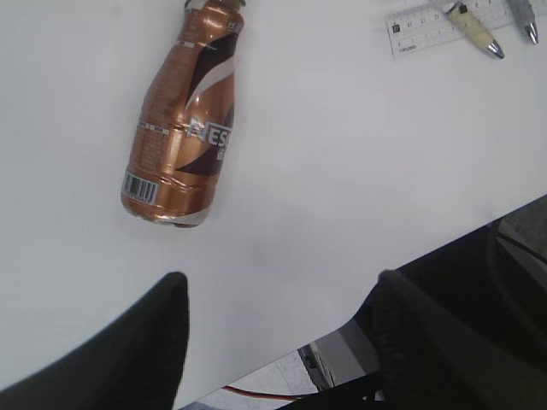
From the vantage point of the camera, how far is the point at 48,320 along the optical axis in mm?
315

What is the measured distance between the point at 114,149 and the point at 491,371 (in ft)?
0.91

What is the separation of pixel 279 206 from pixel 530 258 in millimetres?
459

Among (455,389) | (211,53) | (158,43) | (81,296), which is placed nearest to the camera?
(455,389)

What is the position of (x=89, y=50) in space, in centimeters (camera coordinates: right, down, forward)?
(-12.4, -9.4, 28.4)

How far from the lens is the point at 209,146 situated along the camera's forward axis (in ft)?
0.84

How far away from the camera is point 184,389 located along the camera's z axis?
1.110 feet

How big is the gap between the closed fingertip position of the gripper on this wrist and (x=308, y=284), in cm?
21.8

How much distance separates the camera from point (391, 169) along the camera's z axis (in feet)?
1.06

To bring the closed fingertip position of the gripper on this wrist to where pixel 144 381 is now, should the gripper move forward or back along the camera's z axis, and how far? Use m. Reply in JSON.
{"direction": "back", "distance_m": 0.034}

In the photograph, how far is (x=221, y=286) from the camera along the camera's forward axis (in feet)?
1.07

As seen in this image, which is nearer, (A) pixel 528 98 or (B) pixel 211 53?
(B) pixel 211 53

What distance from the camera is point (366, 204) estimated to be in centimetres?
32.6

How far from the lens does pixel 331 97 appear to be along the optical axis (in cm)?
30.7

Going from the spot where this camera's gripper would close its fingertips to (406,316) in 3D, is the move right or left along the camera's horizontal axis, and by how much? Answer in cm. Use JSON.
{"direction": "right", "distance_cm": 2.7}

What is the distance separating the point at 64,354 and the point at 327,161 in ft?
0.81

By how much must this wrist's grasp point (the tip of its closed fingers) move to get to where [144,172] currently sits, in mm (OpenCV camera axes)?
(-81, -43, 133)

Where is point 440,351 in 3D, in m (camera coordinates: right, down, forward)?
(0.030, 0.029, 0.078)

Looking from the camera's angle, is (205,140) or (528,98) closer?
(205,140)

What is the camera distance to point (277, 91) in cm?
30.2

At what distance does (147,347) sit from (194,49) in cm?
20.0

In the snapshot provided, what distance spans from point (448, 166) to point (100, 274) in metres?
0.28

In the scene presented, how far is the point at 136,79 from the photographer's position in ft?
0.95

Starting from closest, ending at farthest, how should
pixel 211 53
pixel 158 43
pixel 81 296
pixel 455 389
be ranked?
1. pixel 455 389
2. pixel 211 53
3. pixel 158 43
4. pixel 81 296

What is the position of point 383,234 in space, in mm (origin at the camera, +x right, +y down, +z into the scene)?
(86, 34, 332)

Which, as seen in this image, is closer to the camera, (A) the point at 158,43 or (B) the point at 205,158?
(B) the point at 205,158

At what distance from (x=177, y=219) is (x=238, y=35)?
0.12m
